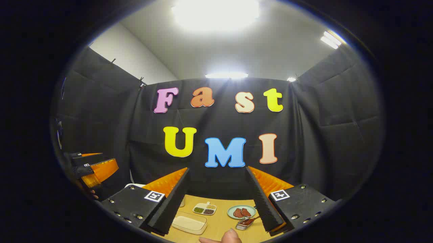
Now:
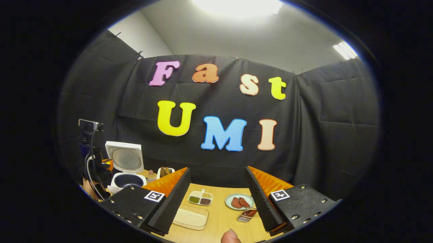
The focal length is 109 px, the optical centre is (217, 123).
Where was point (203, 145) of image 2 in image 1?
[207, 164]
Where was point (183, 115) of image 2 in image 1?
[186, 139]
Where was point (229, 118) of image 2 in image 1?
[228, 138]
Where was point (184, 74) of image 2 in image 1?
[183, 100]
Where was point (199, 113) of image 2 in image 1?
[200, 135]
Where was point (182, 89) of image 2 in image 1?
[183, 115]
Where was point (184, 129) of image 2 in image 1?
[188, 151]
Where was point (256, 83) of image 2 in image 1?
[251, 99]
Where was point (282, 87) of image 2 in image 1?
[278, 99]
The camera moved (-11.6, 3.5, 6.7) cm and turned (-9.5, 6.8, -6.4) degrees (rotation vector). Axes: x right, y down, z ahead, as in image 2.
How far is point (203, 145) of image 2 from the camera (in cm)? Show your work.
Match in image 1: (207, 164)
Lens distortion: too large to triangulate
Depth by eye ≈ 82.8 cm
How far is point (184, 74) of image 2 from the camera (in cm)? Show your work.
Match in image 1: (183, 100)
Lens distortion: too large to triangulate
Depth by eye ≈ 83.0 cm
